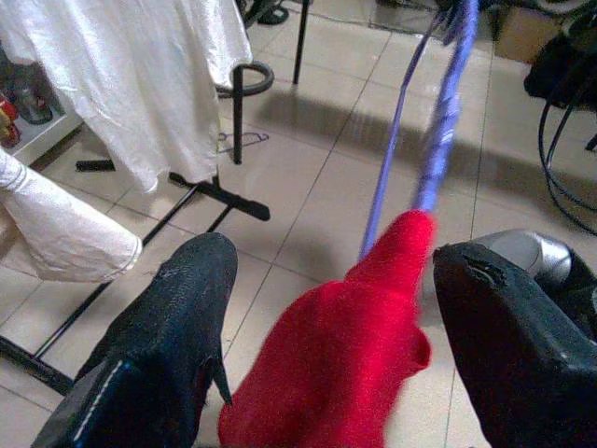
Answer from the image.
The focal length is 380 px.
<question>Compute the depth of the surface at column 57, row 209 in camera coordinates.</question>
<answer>490 millimeters</answer>
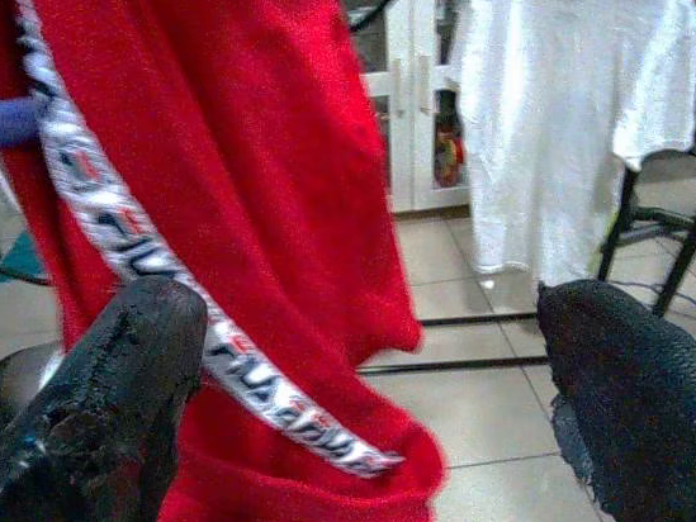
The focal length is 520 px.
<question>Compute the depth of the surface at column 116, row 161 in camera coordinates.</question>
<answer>161 millimeters</answer>
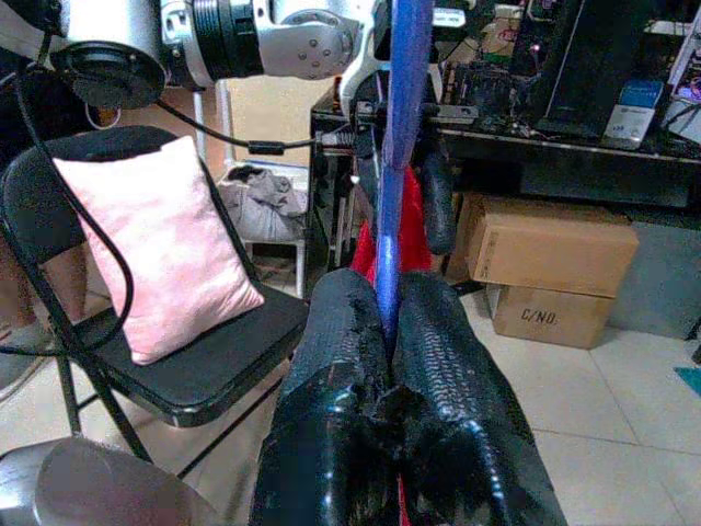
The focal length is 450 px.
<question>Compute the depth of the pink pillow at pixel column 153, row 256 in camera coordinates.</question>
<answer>797 millimeters</answer>
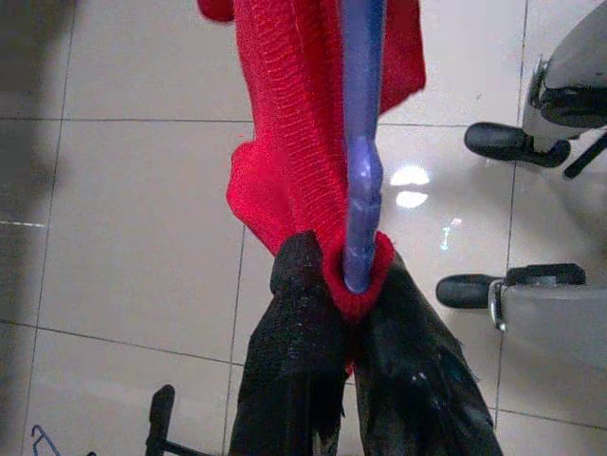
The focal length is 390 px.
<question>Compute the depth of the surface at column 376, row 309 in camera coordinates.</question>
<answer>64 millimeters</answer>
